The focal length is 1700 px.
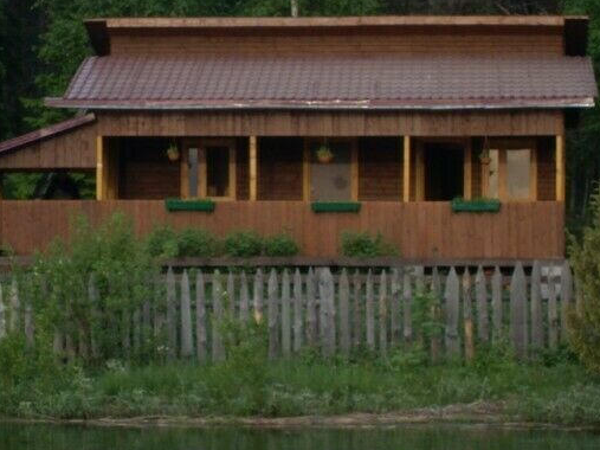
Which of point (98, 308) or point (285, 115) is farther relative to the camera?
point (285, 115)

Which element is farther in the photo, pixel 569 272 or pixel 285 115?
pixel 285 115

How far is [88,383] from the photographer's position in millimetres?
20616

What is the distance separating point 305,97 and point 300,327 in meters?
13.1

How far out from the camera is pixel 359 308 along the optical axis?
2252cm

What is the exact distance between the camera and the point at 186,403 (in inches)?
779

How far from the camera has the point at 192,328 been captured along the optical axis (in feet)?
73.9

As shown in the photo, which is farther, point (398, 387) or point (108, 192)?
point (108, 192)

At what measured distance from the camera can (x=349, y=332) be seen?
73.7ft

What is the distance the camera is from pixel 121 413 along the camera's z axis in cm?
1965

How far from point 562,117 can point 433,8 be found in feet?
69.0

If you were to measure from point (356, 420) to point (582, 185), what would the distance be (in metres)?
41.4

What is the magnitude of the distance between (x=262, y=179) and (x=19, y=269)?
1586cm

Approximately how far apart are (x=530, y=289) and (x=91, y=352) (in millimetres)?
5917

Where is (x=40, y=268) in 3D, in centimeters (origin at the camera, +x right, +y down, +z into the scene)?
(-336, 56, 2197)

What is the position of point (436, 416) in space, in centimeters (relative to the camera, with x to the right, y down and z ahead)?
(155, 218, 1946)

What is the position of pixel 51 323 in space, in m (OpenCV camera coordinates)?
(-3.16, 1.26, 21.56)

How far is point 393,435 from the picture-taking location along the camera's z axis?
1808cm

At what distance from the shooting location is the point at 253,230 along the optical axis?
114ft

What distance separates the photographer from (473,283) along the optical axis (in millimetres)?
23553

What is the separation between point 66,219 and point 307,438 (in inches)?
710
